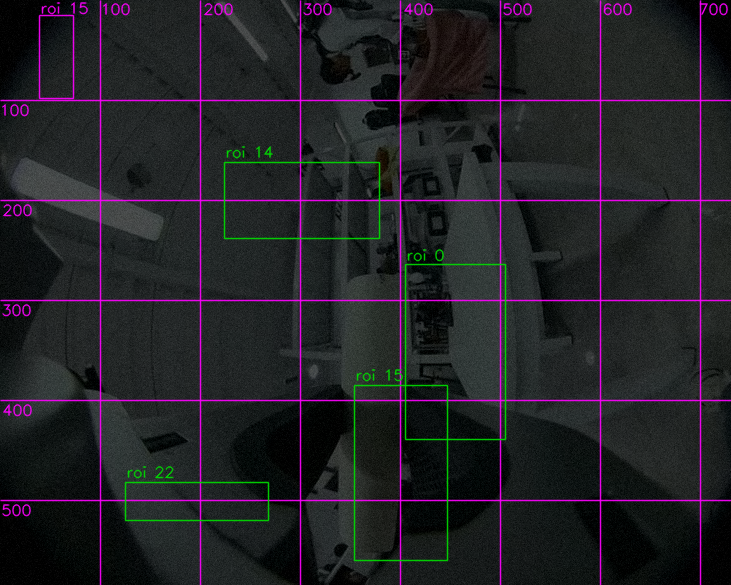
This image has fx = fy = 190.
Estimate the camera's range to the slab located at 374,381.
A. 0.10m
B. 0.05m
A
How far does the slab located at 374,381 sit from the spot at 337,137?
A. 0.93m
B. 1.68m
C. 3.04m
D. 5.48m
D
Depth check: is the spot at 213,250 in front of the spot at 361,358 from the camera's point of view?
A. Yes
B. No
B
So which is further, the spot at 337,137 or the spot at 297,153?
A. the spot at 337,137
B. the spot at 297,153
A
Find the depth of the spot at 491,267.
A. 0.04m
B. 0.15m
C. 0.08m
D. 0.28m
D
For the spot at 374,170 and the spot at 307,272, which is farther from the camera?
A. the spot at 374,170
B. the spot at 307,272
A
